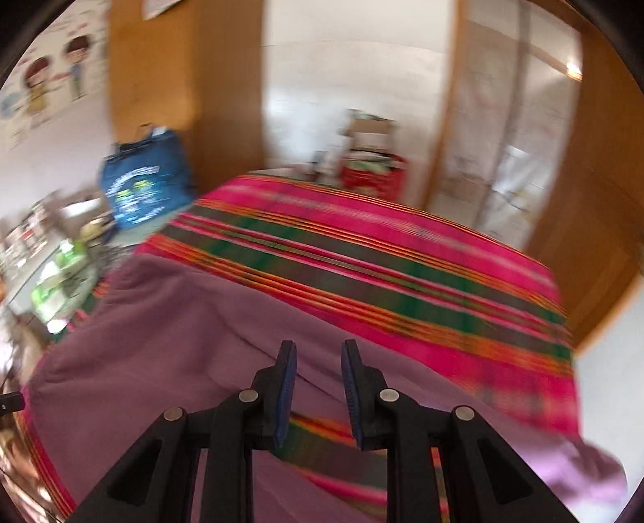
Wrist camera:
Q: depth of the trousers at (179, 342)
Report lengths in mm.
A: 224 millimeters
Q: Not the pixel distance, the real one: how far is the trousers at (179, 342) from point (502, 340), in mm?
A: 402 millimeters
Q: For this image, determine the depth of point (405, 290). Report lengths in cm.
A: 32.6 centimeters
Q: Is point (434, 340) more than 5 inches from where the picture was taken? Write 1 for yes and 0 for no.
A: 1
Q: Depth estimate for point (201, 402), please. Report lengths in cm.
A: 18.3 centimeters
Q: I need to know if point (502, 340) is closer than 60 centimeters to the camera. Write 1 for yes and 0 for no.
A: 1
